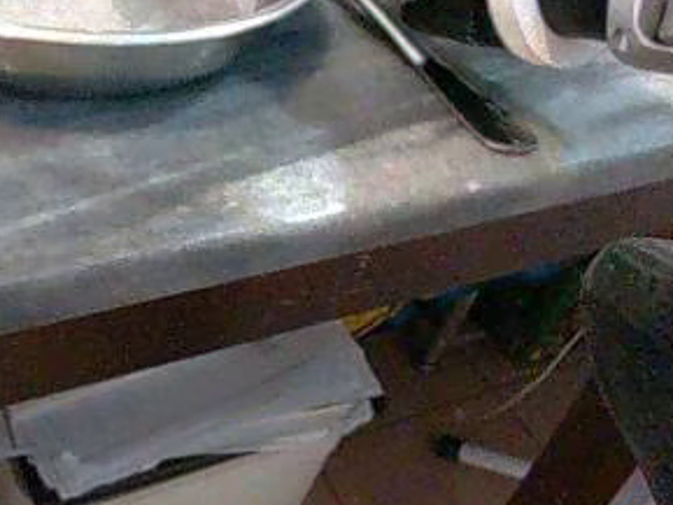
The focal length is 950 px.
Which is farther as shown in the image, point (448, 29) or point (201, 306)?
point (448, 29)

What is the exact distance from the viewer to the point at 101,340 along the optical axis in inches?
8.55

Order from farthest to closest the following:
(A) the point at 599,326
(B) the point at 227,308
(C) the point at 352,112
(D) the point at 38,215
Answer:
(C) the point at 352,112 > (B) the point at 227,308 > (D) the point at 38,215 > (A) the point at 599,326

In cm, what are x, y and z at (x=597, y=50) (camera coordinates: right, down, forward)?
(7.6, -6.0, 28.4)

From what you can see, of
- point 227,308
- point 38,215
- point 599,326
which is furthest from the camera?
point 227,308

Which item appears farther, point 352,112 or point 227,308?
point 352,112

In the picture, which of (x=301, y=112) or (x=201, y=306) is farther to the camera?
(x=301, y=112)

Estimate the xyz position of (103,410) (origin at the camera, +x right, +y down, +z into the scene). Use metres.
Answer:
(-0.178, 0.120, 0.718)

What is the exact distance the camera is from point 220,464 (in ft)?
2.508

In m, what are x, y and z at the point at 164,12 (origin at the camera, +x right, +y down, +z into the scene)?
(-0.053, -0.074, 0.283)

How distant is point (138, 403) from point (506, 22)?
537mm

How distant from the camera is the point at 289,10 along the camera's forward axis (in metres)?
0.248

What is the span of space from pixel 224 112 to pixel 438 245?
70mm

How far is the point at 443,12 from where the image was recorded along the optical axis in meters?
0.286

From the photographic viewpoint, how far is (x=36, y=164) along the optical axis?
0.218 meters

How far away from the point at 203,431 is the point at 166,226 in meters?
0.546

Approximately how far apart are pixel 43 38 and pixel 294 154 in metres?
0.072

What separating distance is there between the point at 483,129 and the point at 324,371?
1.813 ft

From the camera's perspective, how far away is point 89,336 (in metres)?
0.214

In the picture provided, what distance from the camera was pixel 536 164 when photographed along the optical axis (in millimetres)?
270

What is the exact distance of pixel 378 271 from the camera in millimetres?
262

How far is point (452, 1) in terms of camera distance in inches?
11.02

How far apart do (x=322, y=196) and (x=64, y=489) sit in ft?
1.685
